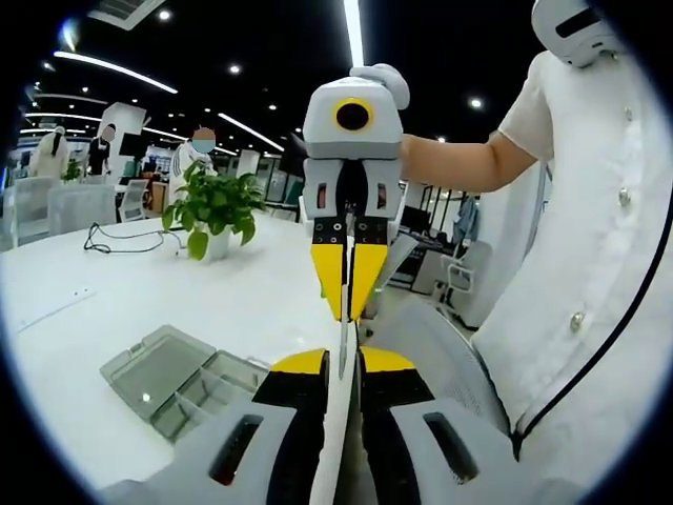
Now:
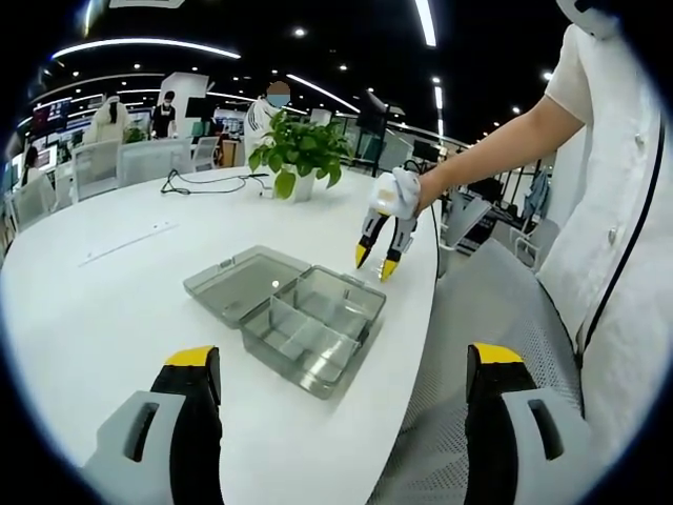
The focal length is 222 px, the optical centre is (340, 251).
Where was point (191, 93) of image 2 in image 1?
[128, 127]
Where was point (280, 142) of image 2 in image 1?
[193, 197]
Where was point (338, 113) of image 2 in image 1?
[266, 154]
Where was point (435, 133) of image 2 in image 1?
hidden
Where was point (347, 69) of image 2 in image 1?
[275, 109]
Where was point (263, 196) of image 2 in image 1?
[179, 256]
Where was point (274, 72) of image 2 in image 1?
[207, 110]
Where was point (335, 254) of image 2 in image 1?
[247, 325]
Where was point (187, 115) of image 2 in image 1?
[121, 152]
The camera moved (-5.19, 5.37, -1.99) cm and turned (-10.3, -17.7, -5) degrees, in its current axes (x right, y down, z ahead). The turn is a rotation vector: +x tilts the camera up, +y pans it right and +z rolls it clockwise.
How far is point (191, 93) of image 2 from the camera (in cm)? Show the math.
In image 1: (128, 127)
Lens distortion: too large to triangulate
Depth ≈ 316.4 cm
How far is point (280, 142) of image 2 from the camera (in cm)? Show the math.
In image 1: (193, 197)
Lens distortion: too large to triangulate
Depth ≈ 64.7 cm
